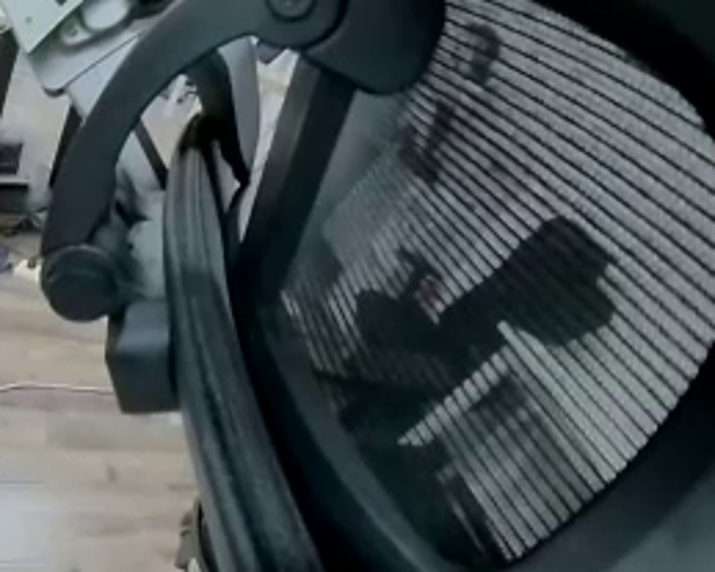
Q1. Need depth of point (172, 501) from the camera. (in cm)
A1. 89 centimetres

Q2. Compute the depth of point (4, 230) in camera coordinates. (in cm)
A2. 124 centimetres

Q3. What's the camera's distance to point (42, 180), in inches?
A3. 63 inches

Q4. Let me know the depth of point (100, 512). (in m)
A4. 0.76 metres

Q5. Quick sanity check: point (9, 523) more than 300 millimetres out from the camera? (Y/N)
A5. Y

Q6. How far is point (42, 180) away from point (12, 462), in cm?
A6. 139 centimetres

